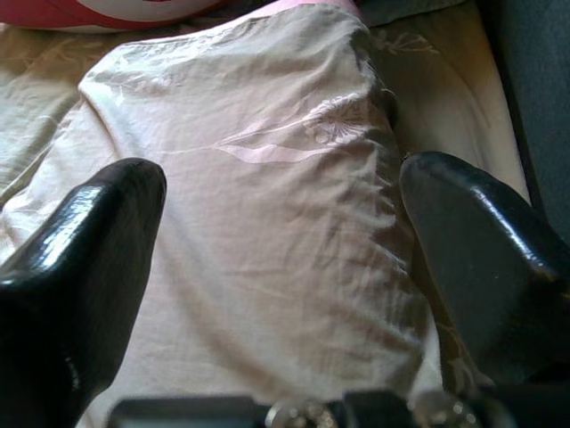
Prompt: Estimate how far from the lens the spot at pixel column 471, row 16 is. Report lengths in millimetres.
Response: ~523 mm

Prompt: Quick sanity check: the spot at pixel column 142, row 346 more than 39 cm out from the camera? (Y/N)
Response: N

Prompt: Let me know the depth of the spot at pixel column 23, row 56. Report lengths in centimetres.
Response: ~69.9 cm

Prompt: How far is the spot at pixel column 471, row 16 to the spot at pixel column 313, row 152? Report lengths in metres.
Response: ~0.428 m

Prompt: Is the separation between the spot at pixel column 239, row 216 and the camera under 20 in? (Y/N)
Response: Y

